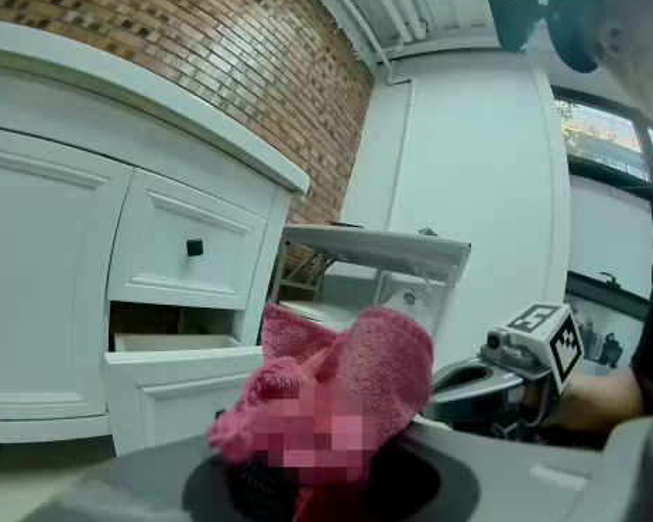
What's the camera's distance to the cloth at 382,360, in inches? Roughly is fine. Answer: 3 inches
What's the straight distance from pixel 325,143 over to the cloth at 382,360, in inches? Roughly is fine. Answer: 59 inches
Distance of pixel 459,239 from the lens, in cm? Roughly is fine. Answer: 108 centimetres
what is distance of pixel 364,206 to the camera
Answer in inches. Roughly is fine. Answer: 58 inches
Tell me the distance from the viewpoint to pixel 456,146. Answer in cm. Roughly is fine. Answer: 121 centimetres
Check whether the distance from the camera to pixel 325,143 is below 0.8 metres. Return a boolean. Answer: false
